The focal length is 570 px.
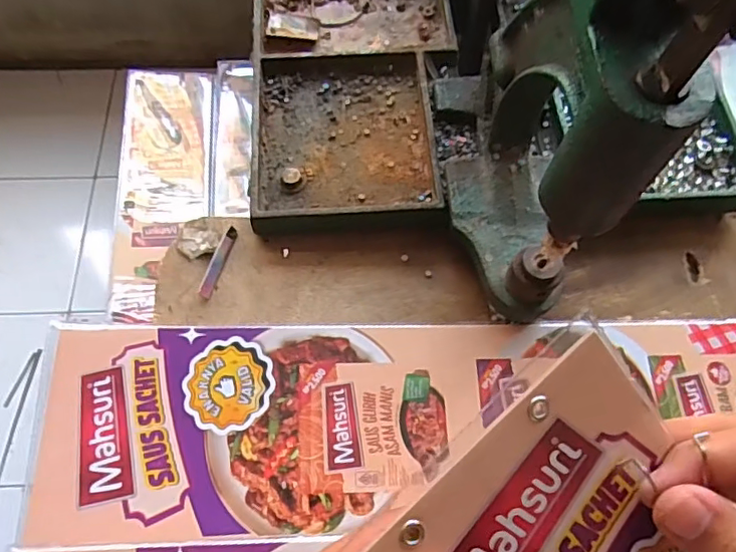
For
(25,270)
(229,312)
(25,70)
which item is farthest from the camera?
(25,70)

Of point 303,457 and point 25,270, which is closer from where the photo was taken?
point 303,457

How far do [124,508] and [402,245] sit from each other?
23.7cm

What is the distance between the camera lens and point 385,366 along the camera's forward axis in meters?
0.36

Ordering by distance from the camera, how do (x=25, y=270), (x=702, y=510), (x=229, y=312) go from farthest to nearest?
(x=25, y=270) → (x=229, y=312) → (x=702, y=510)

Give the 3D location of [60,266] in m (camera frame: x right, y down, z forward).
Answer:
(-0.691, -0.021, 1.285)

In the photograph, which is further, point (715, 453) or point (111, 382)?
point (111, 382)

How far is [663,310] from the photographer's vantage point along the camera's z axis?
0.39 m

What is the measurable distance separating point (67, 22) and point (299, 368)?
54.40 inches

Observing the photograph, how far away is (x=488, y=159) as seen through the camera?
15.33 inches

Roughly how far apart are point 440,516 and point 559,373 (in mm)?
64

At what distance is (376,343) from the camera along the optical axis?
369 mm

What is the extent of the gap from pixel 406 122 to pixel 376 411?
0.22 metres

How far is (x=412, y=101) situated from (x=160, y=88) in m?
0.66

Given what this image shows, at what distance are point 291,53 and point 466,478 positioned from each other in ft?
1.19

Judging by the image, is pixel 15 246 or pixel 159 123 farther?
pixel 15 246

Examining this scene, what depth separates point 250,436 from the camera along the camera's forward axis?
343 millimetres

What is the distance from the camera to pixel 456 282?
1.291ft

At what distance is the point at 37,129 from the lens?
4.515 feet

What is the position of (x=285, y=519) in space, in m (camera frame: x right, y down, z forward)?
(-0.047, 0.139, 0.327)

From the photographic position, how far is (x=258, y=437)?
34.3cm

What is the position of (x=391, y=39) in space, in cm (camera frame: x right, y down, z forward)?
(1.9, -19.5, 47.3)

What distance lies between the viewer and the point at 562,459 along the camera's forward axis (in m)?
0.21
